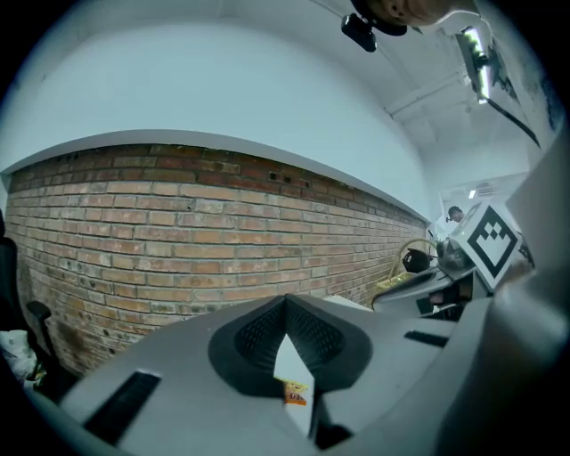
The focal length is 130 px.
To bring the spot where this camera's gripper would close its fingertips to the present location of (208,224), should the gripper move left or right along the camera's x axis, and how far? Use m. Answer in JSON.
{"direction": "left", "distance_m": 0.299}

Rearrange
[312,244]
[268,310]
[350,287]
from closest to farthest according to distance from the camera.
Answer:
[268,310], [312,244], [350,287]

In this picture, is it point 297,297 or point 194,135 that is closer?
point 297,297

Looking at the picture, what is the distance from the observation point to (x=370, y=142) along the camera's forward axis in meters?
0.806

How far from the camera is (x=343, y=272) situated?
0.779 meters

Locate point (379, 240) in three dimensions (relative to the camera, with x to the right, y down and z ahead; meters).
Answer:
(0.812, 0.090, 0.999)

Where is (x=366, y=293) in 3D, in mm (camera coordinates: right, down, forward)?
(641, 499, 894)

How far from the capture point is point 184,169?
0.444m

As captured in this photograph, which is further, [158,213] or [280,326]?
[158,213]

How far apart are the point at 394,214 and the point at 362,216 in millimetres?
639

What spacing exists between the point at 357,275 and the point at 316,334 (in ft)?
3.140

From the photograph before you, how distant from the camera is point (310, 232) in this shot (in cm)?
68.3

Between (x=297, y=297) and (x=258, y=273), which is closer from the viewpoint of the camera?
(x=297, y=297)

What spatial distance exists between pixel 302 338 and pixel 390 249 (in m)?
1.446

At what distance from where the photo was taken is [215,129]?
1.207 ft

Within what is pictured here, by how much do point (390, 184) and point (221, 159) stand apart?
119.6 centimetres

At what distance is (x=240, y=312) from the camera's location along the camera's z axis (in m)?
0.075

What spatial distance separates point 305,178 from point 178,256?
2.261ft

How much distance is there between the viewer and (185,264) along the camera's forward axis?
0.434m

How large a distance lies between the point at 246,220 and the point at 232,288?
285 mm

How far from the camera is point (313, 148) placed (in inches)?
21.60

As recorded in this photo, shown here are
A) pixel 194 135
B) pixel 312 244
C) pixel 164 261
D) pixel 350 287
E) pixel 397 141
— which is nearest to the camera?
pixel 194 135

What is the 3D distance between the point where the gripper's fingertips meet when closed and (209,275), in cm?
48.4

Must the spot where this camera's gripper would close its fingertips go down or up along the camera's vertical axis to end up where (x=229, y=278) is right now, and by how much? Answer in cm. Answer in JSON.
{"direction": "down", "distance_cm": 14.3}

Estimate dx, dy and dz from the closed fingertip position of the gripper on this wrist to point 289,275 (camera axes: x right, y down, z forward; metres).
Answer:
(0.016, 0.166, 0.508)

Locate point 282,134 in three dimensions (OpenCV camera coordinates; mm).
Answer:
(-5, -389, 482)

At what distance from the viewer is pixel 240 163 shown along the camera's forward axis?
54.3 centimetres
